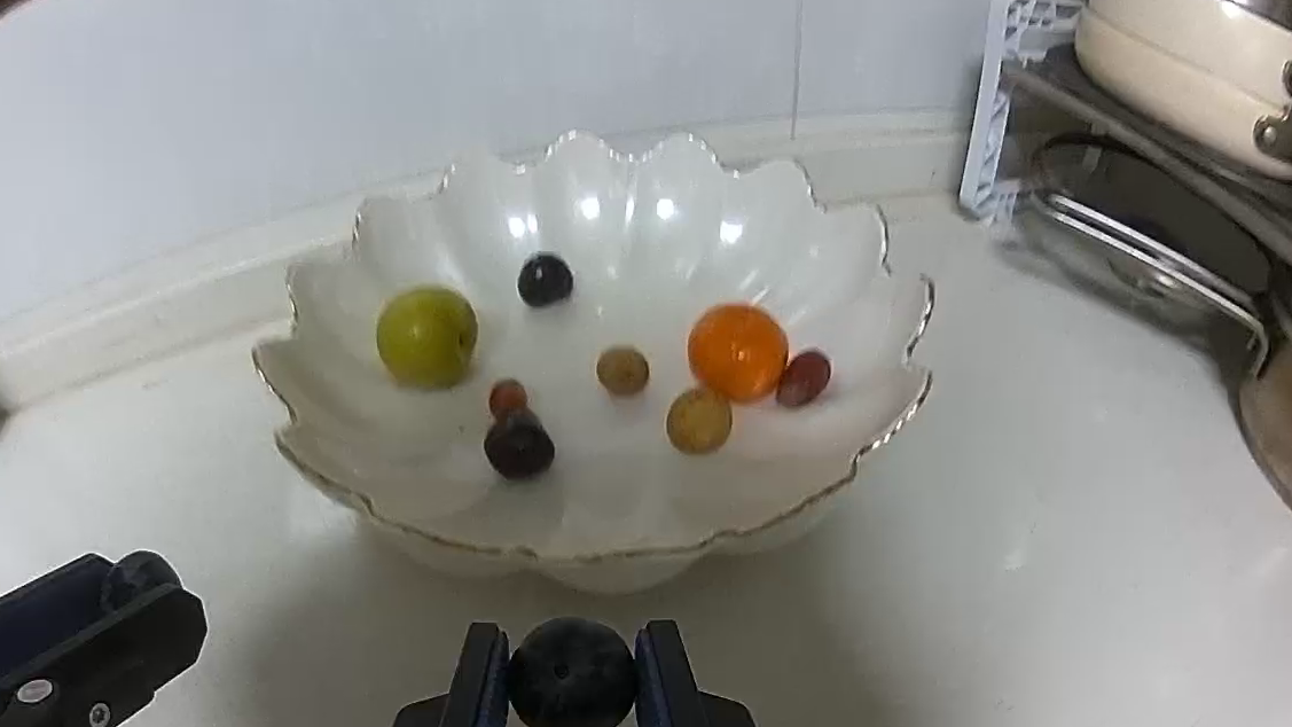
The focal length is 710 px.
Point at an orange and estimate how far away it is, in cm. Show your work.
Position in the image: (735, 344)
Opposite edges: (693, 328), (781, 372)
Apparent size = √((781 - 693)² + (372 - 328)²) = 98 px
Physical size ≈ 4.3 cm
Depth = focal length × physical size / apparent size = 710 × 4.3 / 98 = 31.2 cm
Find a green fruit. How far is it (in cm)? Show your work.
Position in the image: (430, 323)
Opposite edges: (427, 286), (427, 388)
Apparent size = 388 - 286 = 102 px
Physical size ≈ 4.7 cm
Depth = focal length × physical size / apparent size = 710 × 4.7 / 102 = 32.7 cm
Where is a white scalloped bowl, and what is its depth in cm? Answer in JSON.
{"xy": [665, 235], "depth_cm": 37.6}
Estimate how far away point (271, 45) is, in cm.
30.8
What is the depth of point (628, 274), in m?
0.38
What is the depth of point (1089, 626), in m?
0.22
